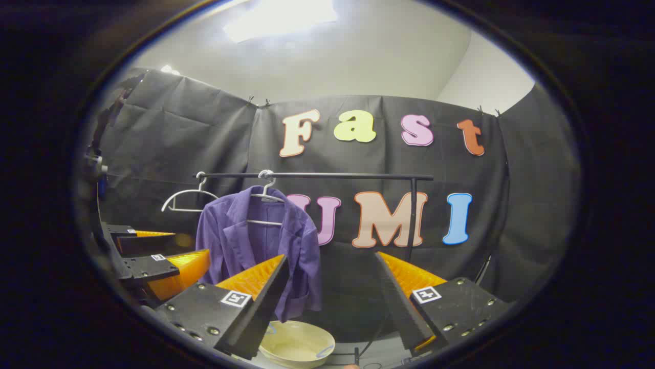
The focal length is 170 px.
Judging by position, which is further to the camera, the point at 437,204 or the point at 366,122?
the point at 366,122

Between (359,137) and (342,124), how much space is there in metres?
0.147

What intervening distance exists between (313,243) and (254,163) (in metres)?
0.705

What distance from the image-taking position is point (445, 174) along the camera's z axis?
683mm

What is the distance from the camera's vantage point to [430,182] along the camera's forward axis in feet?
2.305

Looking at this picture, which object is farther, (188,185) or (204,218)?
(188,185)

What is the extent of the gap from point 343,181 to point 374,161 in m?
0.196

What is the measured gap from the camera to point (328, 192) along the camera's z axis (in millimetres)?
824

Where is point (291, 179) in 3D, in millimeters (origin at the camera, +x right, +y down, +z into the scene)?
(-208, -56, 894)

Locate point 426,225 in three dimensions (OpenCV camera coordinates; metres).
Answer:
(0.480, 0.207, 0.682)

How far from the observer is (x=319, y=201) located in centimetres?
83.1

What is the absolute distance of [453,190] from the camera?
2.171ft

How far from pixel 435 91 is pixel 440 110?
1532 mm

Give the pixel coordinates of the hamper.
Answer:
(297, 344)

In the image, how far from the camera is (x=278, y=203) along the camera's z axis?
1.799 feet

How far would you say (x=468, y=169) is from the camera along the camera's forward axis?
2.109ft

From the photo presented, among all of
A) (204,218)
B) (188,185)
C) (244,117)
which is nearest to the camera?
(204,218)

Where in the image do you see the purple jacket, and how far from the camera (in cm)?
[258,246], 48.7 cm

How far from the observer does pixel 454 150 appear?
678mm
